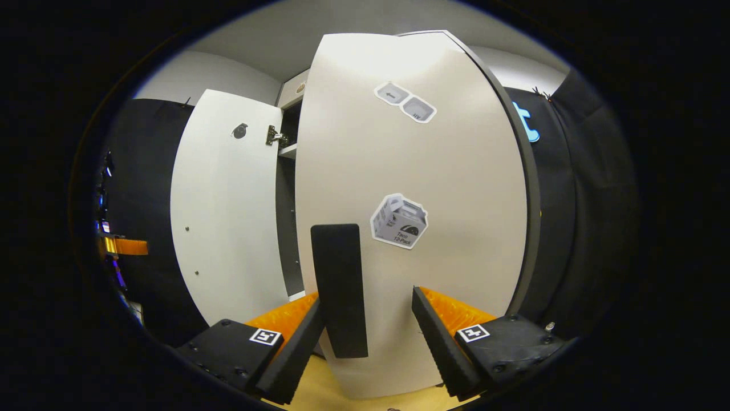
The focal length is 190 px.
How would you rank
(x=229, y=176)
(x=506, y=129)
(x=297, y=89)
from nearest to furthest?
(x=506, y=129) < (x=229, y=176) < (x=297, y=89)

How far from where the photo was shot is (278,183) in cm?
42.3

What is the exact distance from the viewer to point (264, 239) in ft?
1.235

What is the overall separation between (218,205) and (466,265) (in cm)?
43.3

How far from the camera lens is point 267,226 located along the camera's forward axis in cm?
38.6

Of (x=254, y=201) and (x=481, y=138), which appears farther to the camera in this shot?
(x=254, y=201)

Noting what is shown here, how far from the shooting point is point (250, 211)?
0.348 metres

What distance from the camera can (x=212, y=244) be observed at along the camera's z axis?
262 millimetres

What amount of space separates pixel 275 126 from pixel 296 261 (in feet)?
1.396

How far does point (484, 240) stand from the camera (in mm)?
159

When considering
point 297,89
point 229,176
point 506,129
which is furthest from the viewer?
point 297,89

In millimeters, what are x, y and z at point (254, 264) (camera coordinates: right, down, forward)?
(-257, 142, 343)

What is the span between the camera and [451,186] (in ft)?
0.549

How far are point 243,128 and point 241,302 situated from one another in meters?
0.459

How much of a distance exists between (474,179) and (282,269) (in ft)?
1.537

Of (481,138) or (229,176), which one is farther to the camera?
(229,176)

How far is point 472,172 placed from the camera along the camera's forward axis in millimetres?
163

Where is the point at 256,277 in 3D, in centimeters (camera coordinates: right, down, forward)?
(-25.6, 17.7, 34.2)

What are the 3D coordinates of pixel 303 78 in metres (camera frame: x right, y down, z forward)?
(-0.179, -0.427, 0.363)

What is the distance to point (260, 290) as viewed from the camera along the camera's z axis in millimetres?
340

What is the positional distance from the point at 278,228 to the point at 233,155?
0.759ft

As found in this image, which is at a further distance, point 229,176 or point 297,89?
point 297,89

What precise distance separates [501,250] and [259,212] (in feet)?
1.484
